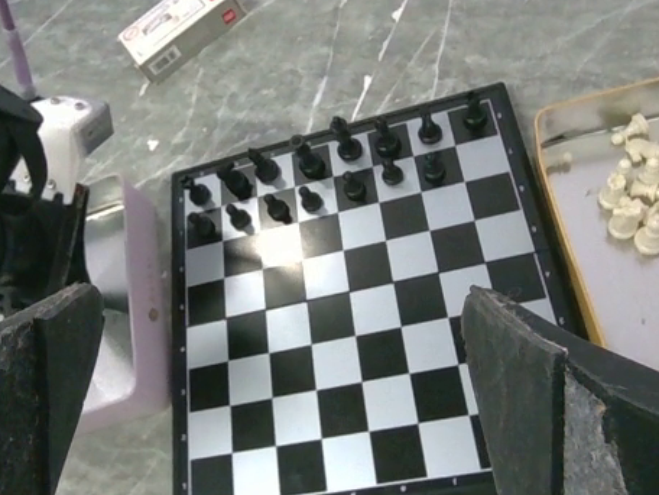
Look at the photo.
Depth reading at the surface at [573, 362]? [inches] The camera is 3.7 inches from the surface at [573, 362].
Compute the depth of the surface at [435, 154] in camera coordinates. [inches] Around 18.0 inches.
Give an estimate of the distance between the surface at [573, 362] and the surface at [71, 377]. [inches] I get 3.8 inches.
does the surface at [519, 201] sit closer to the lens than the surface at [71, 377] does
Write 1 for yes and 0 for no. 0
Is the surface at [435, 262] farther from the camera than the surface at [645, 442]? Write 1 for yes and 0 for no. 1
